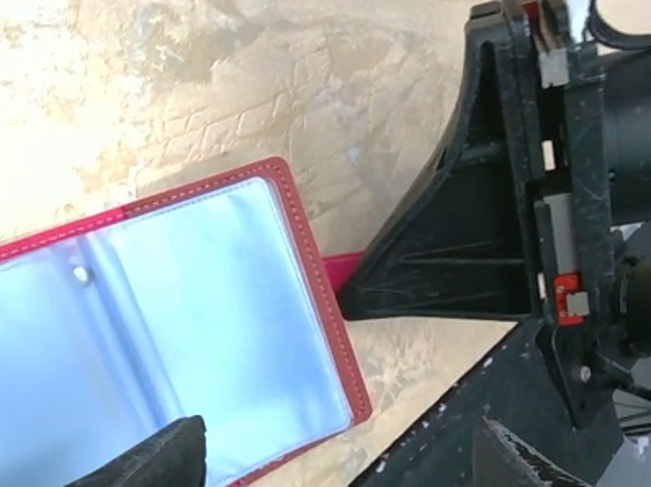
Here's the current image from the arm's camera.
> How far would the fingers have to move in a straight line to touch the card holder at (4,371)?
Around 9.7 cm
